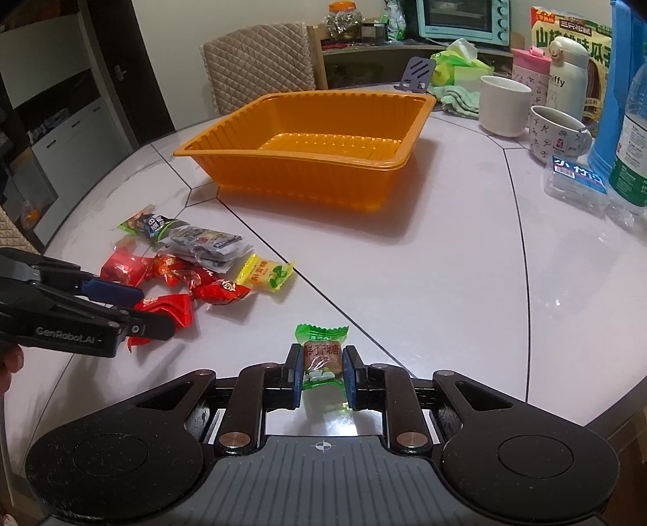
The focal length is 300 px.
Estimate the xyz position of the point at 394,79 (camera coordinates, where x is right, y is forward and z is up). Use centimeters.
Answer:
(35.2, 124.1, 100.0)

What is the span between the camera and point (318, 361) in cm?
13.3

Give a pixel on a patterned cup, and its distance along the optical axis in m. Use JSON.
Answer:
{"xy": [559, 134], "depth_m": 0.258}

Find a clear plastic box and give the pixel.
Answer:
(576, 182)

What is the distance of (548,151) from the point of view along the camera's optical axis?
0.944 ft

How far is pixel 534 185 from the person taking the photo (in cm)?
28.8

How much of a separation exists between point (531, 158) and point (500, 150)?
50 mm

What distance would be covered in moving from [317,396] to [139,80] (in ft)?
10.801

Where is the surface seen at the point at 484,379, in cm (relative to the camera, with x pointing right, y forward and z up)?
(10.4, 16.9, -6.5)

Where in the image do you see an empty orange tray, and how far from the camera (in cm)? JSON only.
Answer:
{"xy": [291, 155], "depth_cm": 24.7}

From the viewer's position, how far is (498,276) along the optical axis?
0.714 feet

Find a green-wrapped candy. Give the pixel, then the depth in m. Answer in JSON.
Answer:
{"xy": [322, 359], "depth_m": 0.134}

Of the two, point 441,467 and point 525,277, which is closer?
point 441,467

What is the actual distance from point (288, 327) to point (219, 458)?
0.548ft

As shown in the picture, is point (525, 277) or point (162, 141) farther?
point (162, 141)

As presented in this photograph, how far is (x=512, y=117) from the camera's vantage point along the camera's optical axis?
0.334 meters

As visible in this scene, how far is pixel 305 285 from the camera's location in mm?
241

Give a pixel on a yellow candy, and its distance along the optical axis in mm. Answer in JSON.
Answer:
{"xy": [268, 275], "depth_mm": 234}

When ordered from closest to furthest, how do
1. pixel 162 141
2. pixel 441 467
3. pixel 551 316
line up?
1. pixel 441 467
2. pixel 551 316
3. pixel 162 141

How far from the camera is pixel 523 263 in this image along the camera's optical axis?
0.725ft

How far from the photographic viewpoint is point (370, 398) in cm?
9.2

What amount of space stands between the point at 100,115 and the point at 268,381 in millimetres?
3298

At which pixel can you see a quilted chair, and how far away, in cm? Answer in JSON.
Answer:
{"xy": [259, 65], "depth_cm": 96.6}
